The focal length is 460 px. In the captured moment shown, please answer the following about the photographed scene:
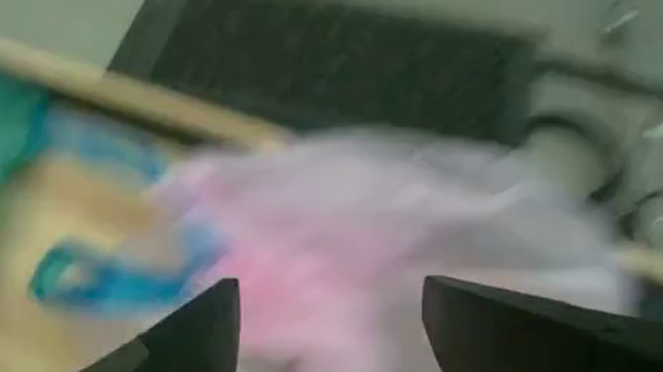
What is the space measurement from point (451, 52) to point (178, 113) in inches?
17.57

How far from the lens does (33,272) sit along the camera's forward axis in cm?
32.8

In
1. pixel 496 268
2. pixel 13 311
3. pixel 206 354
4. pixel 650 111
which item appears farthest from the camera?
pixel 650 111

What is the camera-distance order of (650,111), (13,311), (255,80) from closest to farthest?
(13,311), (255,80), (650,111)

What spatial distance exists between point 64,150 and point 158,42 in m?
0.359

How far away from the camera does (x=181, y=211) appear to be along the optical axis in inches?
9.51

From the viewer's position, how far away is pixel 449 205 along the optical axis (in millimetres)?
240

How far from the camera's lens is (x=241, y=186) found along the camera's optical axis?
24.5 centimetres

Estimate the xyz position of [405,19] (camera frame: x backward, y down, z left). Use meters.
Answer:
(-0.717, -0.247, -0.108)

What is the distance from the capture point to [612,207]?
1.218 metres

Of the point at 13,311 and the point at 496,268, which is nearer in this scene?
the point at 496,268

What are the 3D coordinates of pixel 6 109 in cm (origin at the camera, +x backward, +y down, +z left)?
(-36.9, -6.6, 27.6)

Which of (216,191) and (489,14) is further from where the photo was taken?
(489,14)

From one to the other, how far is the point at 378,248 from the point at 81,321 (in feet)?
0.750

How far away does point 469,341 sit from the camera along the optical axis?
3.28 inches

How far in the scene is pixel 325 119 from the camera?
2.069 ft

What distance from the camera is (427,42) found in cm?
69.7

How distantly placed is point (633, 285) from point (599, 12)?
1.476 m

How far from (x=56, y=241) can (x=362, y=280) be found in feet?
0.832

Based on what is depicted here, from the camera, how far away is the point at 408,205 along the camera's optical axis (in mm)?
241

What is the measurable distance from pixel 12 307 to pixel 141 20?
0.517 m

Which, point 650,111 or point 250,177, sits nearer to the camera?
point 250,177

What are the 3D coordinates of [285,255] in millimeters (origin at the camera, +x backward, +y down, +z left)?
(-234, 36, 24)
